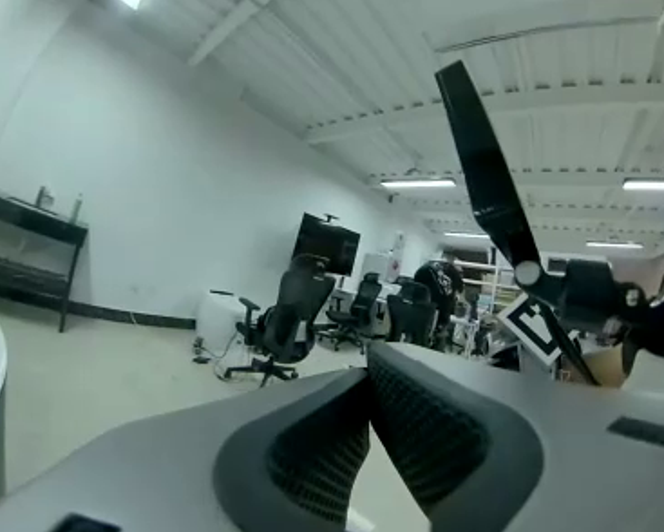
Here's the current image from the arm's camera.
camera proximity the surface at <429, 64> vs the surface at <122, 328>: The surface at <429, 64>
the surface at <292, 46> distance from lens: 2.0 m
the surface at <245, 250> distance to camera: 3.3 m
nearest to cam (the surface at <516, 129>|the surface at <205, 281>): The surface at <516, 129>
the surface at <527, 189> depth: 3.4 m
